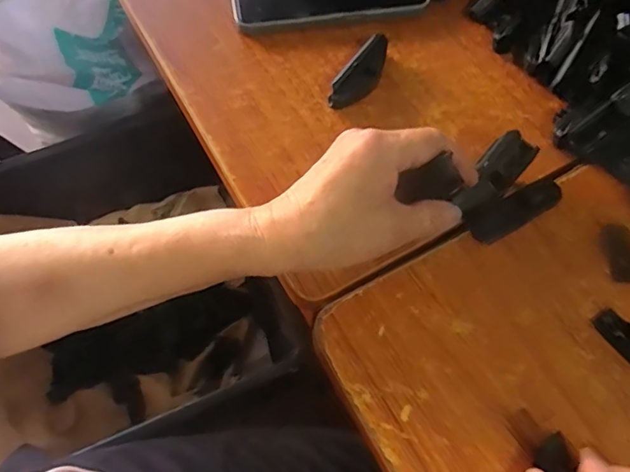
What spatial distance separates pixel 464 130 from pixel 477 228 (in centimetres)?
9.0

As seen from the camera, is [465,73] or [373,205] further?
[465,73]

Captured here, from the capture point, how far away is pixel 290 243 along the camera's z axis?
0.932 feet

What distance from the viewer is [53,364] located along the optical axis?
83.1 cm

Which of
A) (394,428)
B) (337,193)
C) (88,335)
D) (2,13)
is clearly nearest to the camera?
(337,193)

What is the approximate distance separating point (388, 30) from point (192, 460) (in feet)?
1.301

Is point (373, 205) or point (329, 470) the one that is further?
point (329, 470)

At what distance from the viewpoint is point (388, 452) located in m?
0.308

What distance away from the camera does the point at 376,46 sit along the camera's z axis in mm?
411

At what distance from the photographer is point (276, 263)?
291 mm

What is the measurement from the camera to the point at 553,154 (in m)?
0.396

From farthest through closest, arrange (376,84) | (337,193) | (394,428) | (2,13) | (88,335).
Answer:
(88,335), (2,13), (376,84), (394,428), (337,193)

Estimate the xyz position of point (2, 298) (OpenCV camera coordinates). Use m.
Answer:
(-0.182, 0.036, 0.298)

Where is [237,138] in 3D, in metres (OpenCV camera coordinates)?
(-0.059, -0.074, 0.389)

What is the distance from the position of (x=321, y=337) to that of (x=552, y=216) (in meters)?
0.195

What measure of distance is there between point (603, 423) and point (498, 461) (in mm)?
74

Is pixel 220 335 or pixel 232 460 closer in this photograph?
pixel 232 460

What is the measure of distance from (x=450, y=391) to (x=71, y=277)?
24.0 centimetres

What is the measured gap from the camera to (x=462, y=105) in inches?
16.37

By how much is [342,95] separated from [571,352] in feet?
0.801

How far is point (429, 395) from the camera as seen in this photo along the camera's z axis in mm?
320

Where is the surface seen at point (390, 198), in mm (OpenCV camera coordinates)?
(43, -21, 291)

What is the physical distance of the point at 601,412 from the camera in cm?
32.2
